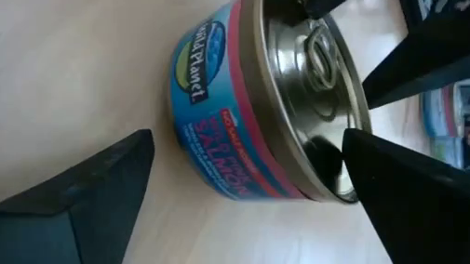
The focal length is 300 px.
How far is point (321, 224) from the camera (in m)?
0.197
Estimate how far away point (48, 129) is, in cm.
8.4
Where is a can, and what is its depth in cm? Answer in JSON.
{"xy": [267, 99], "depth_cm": 8.4}
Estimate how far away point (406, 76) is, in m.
0.144
